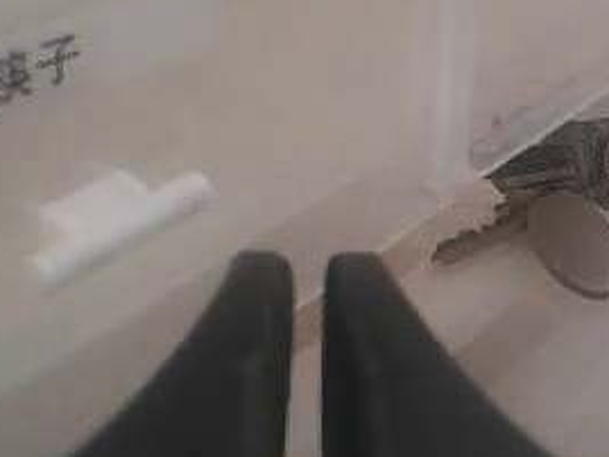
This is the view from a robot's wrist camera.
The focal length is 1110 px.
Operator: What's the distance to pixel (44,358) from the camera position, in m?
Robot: Depth: 0.149 m.
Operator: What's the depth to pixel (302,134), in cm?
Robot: Estimated at 17.3 cm.
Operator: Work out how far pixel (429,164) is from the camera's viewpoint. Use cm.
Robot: About 20.9 cm from the camera.
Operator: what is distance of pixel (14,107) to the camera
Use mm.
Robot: It's 126 mm away.
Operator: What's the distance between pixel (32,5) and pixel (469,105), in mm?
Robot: Around 111 mm, point to point.
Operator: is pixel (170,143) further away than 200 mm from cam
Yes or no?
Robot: no
